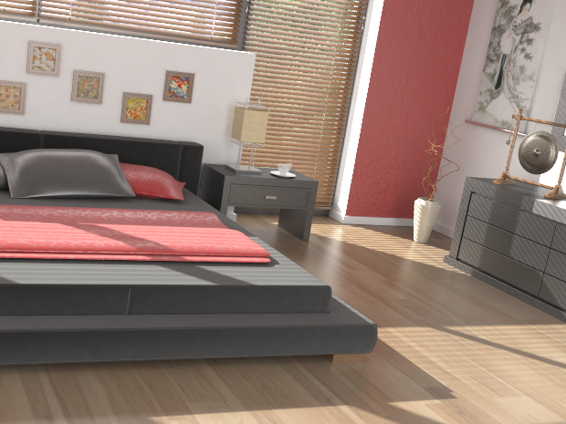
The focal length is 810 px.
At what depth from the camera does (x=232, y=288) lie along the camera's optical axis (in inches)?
133

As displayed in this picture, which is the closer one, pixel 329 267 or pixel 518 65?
pixel 329 267

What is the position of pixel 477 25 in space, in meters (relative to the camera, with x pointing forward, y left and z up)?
(6.37, -1.47, 1.41)

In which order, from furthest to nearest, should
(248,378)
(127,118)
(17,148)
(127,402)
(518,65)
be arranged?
1. (518,65)
2. (127,118)
3. (17,148)
4. (248,378)
5. (127,402)

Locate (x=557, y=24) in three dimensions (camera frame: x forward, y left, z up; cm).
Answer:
(567, -183, 126)

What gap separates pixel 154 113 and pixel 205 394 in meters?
2.81

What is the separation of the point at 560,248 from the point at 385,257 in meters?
1.17

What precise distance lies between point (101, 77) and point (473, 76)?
2883 millimetres

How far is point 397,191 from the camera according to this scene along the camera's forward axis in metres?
6.57

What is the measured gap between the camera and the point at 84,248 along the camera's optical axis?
11.2ft

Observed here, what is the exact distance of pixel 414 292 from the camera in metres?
4.82

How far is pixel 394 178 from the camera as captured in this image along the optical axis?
21.4ft

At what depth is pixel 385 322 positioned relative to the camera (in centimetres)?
420

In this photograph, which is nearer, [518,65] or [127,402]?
[127,402]

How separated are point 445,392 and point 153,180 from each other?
2.20 m

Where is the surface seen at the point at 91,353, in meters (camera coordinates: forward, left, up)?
(2.99, 0.72, -0.53)

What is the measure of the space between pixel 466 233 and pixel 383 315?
1449mm

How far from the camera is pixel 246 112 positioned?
5.38 m

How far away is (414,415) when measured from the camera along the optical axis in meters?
3.15

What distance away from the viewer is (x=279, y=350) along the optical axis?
336 centimetres

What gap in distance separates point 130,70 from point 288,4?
1364 millimetres

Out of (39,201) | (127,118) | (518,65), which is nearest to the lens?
(39,201)

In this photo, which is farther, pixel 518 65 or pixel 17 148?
pixel 518 65
